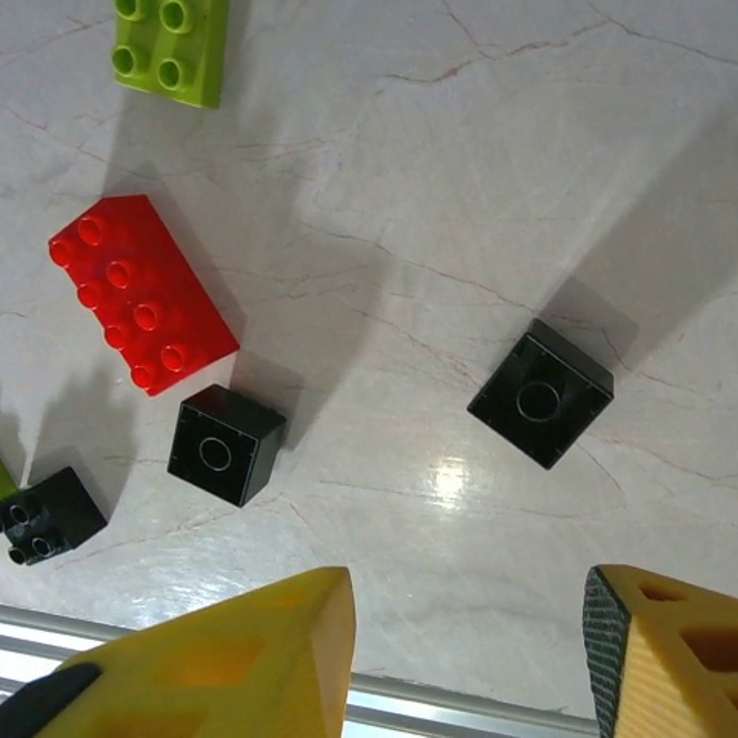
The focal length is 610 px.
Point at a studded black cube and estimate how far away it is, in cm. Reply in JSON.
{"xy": [53, 515], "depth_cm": 24.9}
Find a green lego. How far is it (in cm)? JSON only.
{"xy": [168, 53], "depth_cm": 18.4}
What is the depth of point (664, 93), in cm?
16.6
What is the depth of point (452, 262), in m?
0.195
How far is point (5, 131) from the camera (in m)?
0.217
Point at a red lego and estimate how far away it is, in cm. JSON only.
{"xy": [123, 262], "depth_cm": 19.7}
